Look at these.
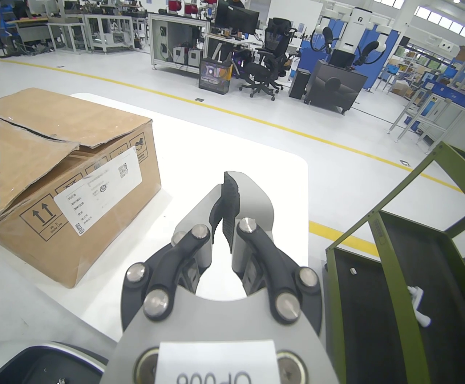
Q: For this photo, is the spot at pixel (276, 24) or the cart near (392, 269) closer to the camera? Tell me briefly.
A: The cart near (392, 269), it seems.
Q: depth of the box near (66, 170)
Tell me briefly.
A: It's 0.19 m away.
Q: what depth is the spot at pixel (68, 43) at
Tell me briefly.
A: Around 3.49 m.
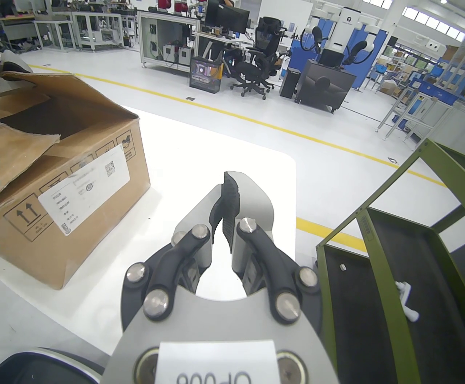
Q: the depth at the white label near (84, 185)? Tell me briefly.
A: Around 0.23 m.
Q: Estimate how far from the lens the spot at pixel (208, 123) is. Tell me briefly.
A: Its depth is about 2.06 m.
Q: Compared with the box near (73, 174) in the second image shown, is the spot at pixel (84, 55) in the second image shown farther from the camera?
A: Yes.
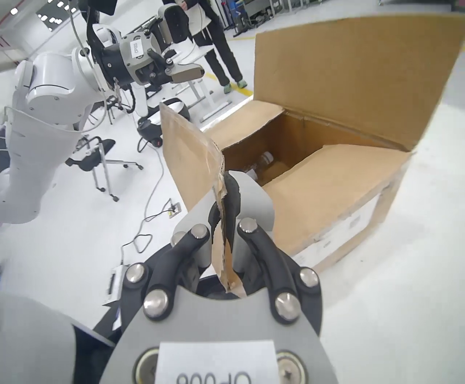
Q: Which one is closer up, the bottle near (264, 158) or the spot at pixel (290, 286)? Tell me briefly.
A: The spot at pixel (290, 286).
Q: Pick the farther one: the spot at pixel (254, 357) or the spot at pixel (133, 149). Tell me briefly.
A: the spot at pixel (133, 149)
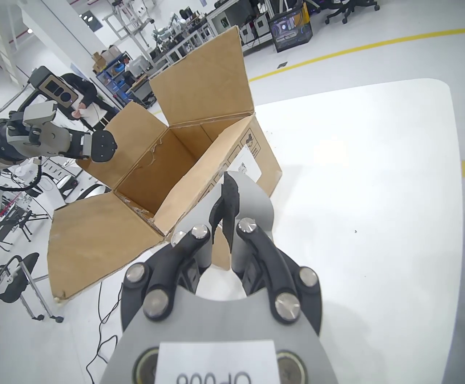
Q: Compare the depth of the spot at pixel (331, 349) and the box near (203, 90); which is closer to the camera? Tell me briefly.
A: Pretty sure it's the spot at pixel (331, 349).
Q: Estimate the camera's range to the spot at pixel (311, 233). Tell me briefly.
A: Close to 0.29 m.
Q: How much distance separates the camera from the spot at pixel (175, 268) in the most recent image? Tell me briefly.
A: It's 0.07 m away.
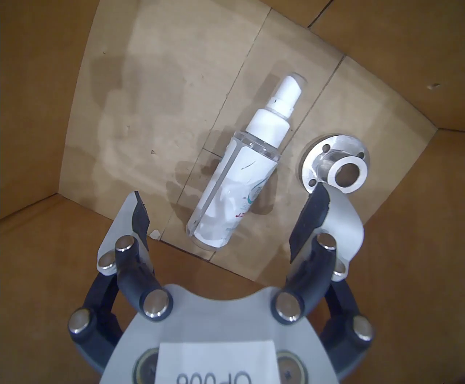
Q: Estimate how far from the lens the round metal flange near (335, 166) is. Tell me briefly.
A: That's 0.13 m.
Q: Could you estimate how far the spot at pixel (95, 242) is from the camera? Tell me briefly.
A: Close to 0.15 m.
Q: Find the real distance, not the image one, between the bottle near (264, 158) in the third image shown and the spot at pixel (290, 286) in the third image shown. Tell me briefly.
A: roughly 0.37 m
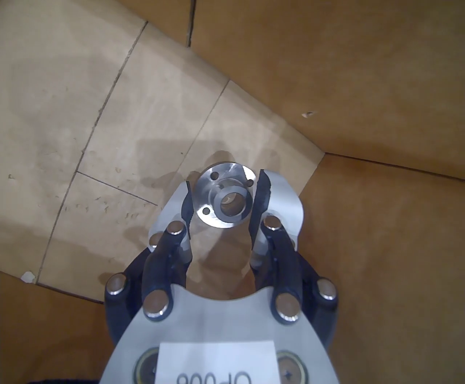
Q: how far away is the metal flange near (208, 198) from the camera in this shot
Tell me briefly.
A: Estimated at 0.14 m.
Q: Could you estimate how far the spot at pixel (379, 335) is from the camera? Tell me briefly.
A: The depth is 0.08 m.
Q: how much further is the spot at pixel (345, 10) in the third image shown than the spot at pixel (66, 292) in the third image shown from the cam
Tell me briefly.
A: 1.10 m farther.
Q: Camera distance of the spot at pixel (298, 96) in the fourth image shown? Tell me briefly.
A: The camera is 1.65 m from the spot at pixel (298, 96) in the fourth image shown.
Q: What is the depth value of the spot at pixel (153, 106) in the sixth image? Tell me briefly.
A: About 0.12 m from the camera.
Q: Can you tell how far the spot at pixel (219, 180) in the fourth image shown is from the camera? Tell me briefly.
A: Its depth is about 0.24 m.
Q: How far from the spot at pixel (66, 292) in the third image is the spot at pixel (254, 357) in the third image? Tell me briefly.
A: It's about 2.11 m.
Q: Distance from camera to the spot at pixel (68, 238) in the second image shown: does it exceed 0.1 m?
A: Yes.
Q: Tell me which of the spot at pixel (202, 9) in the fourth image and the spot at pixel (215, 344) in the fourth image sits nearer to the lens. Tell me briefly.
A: The spot at pixel (215, 344) in the fourth image is closer to the camera.
